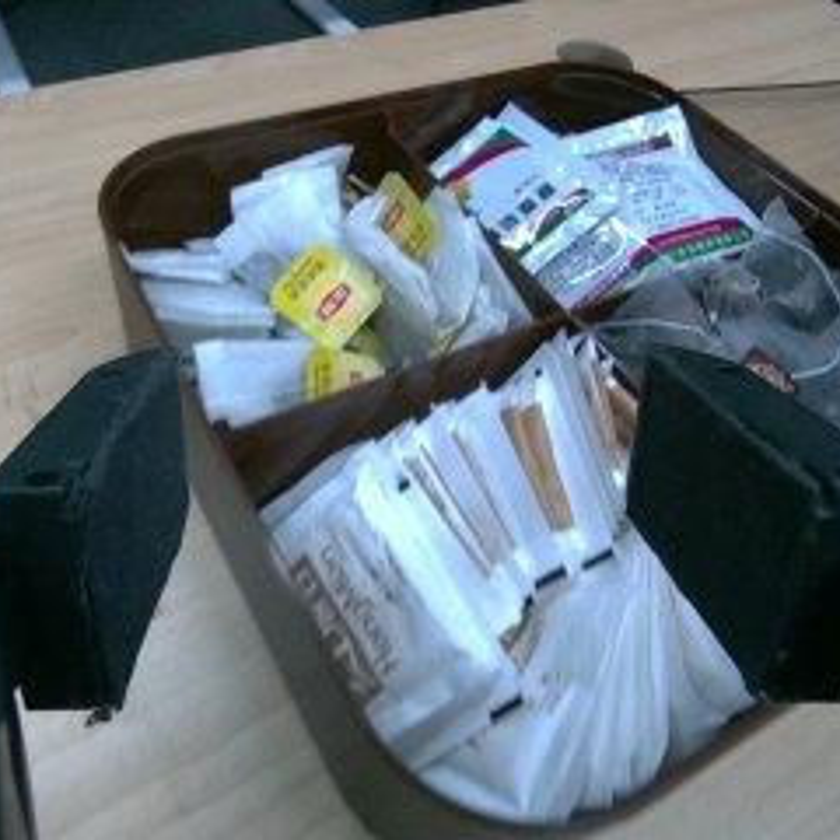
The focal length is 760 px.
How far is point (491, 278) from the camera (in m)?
0.265
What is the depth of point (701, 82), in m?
0.481
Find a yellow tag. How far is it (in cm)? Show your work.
Position in the image: (327, 292)
Edge pixels: (294, 267), (361, 324)
Span in the image = √((361 − 294)² + (324 − 267)²) = 88 px
True span ≈ 3.0 cm
Distance = focal length × true span / span in the image = 760 × 3.0 / 88 = 25.9 cm
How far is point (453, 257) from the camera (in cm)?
27.1
